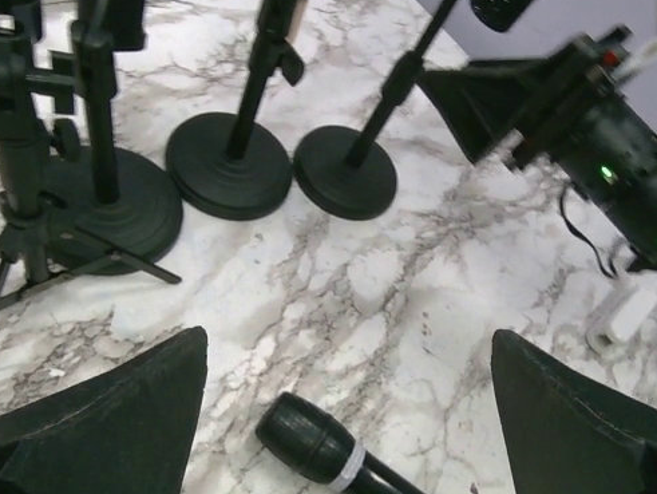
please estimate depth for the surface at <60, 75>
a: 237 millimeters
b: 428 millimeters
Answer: a
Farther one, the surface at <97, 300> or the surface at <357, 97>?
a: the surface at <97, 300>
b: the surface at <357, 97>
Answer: b
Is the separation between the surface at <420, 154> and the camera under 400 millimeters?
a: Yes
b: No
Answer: b
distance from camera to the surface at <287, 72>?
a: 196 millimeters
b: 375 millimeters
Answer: b
